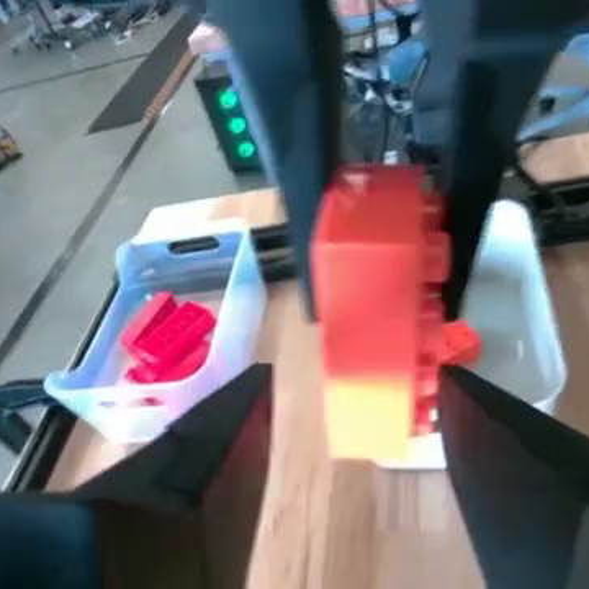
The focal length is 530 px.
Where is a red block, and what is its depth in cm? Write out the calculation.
Location: (159, 308)
Endpoints: (124, 347), (171, 295)
Span in the image = √((171 - 124)² + (347 - 295)²) = 70 px
Physical span ≈ 6.6 cm
Distance = focal length × physical span / span in the image = 530 × 6.6 / 70 = 50.0 cm
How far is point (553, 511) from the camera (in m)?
0.064
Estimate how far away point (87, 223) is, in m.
2.623
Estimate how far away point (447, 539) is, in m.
0.323
